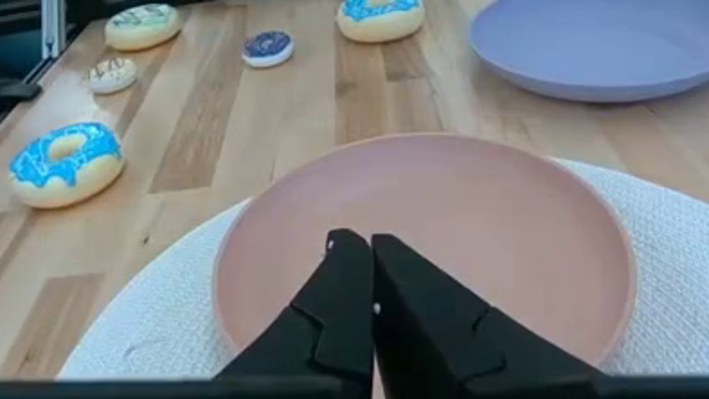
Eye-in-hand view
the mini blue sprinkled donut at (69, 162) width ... 7.8 centimetres
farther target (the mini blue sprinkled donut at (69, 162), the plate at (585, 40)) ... the plate
